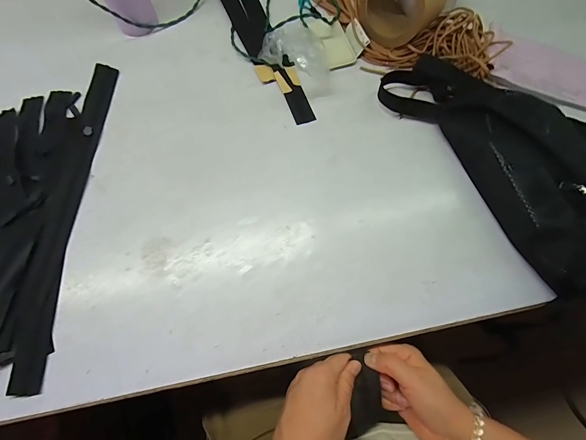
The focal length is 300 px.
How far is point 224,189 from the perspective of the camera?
1.327ft

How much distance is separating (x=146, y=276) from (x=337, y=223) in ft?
0.80

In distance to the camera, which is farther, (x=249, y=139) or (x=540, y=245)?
(x=249, y=139)

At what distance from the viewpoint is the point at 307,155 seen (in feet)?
1.40

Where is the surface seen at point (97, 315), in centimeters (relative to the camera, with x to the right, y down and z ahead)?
(-22.6, 11.1, 35.2)

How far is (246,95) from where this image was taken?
1.531ft

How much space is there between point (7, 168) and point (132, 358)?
12.09 inches

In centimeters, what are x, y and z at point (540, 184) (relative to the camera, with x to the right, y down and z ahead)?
(29.3, -4.2, 36.1)

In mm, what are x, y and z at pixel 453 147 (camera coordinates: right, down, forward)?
(222, -101, 423)

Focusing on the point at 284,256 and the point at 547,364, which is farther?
the point at 547,364

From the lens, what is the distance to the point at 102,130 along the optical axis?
433 millimetres

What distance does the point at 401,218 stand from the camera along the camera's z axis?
405 mm

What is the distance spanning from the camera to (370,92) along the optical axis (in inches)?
18.23

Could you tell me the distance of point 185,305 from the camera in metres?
0.36

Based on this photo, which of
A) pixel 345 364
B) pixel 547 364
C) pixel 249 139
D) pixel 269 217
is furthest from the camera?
pixel 547 364

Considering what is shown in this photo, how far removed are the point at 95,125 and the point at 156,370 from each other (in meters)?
0.34

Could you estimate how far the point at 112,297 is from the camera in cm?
35.8

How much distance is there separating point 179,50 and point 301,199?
329mm

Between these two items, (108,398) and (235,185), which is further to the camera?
(235,185)

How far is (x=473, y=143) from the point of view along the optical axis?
0.40m

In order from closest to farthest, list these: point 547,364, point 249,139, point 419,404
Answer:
point 419,404
point 249,139
point 547,364

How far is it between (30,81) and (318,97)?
0.44 meters

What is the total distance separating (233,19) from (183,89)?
0.484ft
